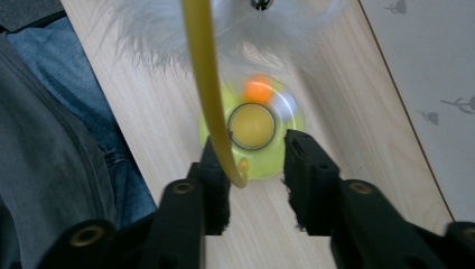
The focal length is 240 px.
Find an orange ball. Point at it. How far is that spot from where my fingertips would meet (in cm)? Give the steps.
Where the fingertips would meet: pixel (256, 148), depth ~ 11.2 cm
Orange ball: pixel (258, 91), depth ~ 19.0 cm
Forward = object depth - fingertip depth = 19.0 - 11.2 = 7.8 cm
Right of the fingertips ~ 0.8 cm
Down from the fingertips ~ -4.0 cm
Total distance = sqrt(forward**2 + right**2 + down**2) = sqrt(7.8**2 + 0.8**2 + (-4.0)**2) = 8.8 cm
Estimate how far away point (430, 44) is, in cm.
18.4
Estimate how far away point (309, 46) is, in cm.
24.4
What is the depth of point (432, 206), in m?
0.242
